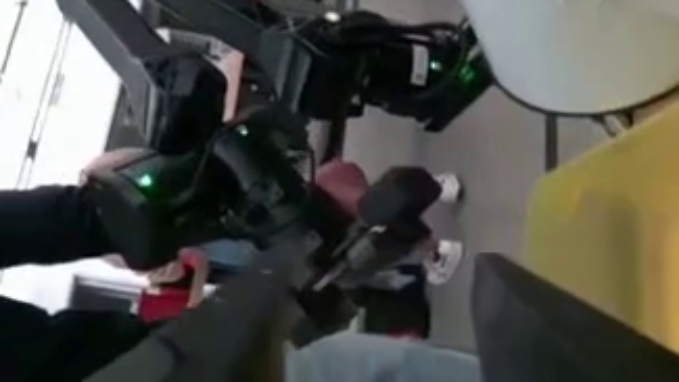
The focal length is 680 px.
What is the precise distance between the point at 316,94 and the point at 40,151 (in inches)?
162.63

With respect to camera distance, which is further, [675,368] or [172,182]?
[172,182]

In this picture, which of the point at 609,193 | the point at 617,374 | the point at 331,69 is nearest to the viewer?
the point at 617,374

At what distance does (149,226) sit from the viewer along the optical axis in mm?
462

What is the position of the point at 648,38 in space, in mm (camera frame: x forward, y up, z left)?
(238, 54, -108)

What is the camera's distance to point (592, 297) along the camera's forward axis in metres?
0.301

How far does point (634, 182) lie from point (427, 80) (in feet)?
1.046

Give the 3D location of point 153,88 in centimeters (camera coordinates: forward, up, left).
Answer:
(48.7, 7.5, 13.6)

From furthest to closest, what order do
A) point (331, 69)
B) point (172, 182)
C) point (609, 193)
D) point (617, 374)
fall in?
1. point (331, 69)
2. point (172, 182)
3. point (609, 193)
4. point (617, 374)

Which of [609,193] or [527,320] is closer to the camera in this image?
[527,320]

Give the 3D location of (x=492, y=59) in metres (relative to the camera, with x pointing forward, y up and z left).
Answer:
(0.283, 0.055, -0.064)

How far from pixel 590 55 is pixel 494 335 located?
0.601ft

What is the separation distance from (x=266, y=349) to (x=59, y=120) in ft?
15.153

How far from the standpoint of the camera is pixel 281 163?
0.478 meters

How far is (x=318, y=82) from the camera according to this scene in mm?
556

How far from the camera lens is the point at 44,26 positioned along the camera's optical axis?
429.7cm

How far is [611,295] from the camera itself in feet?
0.998

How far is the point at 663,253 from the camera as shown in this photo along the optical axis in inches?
11.99

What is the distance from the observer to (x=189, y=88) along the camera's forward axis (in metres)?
0.486

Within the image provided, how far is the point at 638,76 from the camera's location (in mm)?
251

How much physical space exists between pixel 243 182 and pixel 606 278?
10.07 inches

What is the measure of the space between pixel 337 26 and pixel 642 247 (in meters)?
0.344
